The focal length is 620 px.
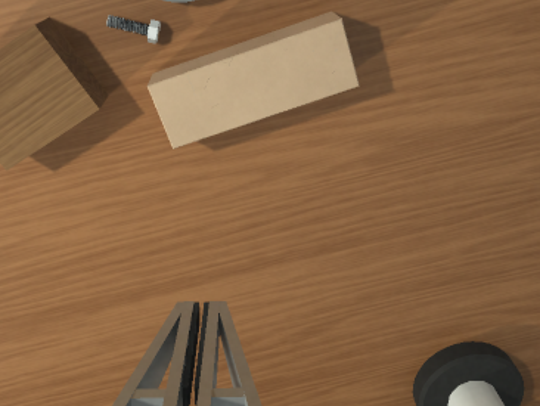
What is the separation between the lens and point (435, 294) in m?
0.497

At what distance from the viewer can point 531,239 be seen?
483 mm

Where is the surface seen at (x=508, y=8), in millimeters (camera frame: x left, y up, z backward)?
(-157, 128, -410)

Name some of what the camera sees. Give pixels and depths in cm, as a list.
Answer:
- bolt (136,27): 38.8 cm
- block (254,80): 37.9 cm

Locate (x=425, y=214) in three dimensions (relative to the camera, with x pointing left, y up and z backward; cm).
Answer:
(-11.7, -0.9, -46.8)

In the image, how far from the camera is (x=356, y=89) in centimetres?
42.5

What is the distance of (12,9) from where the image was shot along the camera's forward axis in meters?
0.387

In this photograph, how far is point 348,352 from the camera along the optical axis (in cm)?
51.4

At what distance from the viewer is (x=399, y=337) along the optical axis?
512 millimetres

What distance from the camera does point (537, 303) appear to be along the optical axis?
1.667 ft

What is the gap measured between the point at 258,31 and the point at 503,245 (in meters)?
0.251

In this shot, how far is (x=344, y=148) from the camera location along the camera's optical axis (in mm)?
441
